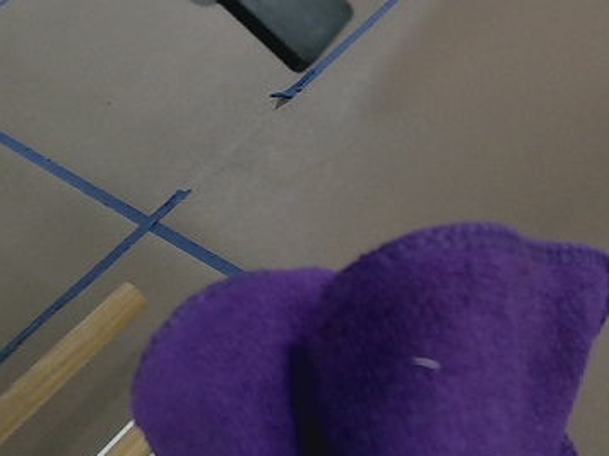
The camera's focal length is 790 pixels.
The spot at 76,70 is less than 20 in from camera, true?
No
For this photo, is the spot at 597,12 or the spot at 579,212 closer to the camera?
The spot at 579,212
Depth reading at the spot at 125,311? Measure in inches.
Approx. 14.5 in
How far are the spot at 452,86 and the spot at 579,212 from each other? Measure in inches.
Approx. 6.4 in
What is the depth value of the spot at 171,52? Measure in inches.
Approx. 29.1 in
